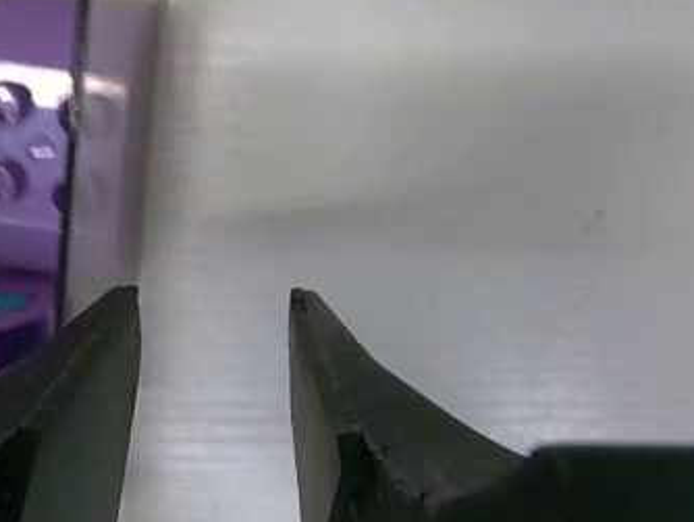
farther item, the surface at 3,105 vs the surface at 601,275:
surface at 601,275
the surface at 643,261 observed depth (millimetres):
190
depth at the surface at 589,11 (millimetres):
175
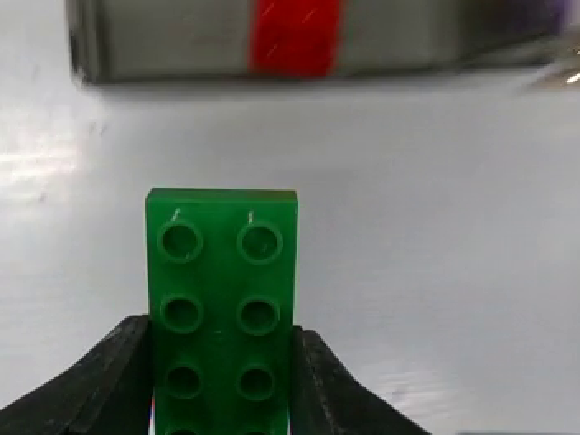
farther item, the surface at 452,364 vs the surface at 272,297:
surface at 452,364
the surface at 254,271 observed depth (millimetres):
134
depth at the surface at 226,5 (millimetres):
263
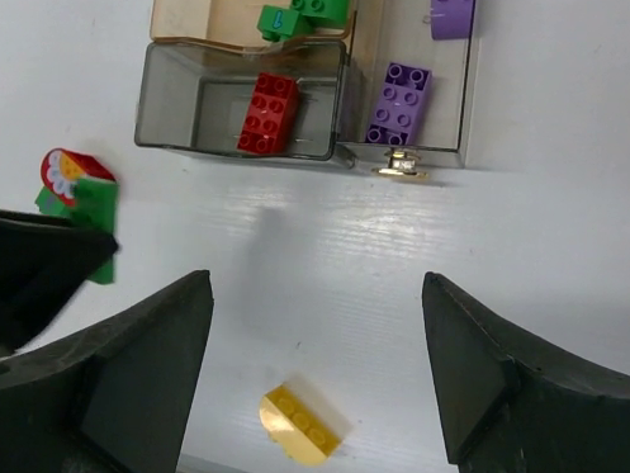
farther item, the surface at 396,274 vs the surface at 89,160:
surface at 89,160
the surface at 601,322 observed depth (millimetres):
317
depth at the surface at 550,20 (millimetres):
334
